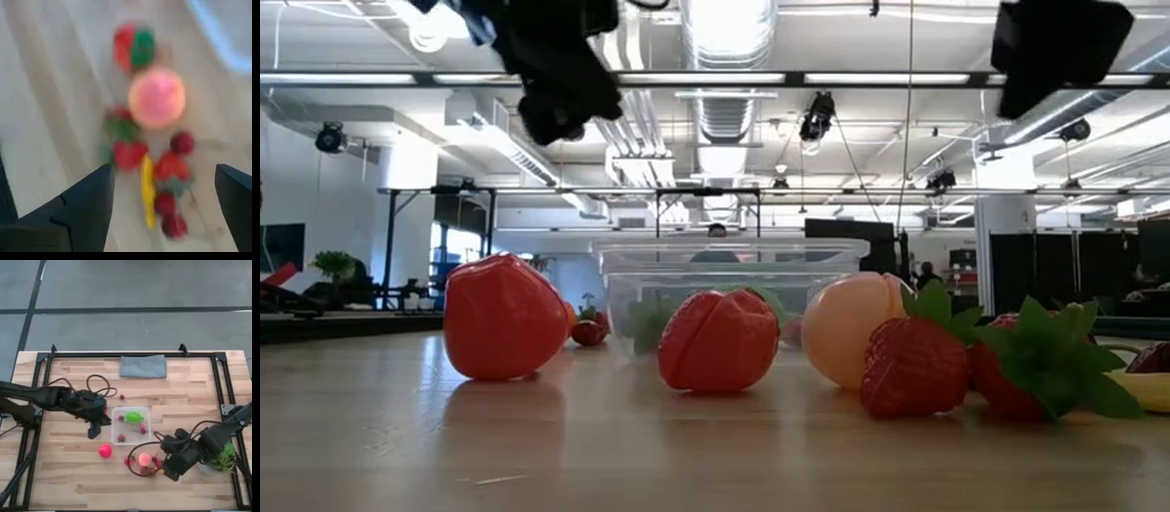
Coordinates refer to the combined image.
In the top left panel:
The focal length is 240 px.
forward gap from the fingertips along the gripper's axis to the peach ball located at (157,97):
4.2 inches.
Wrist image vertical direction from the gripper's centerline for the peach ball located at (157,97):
Up.
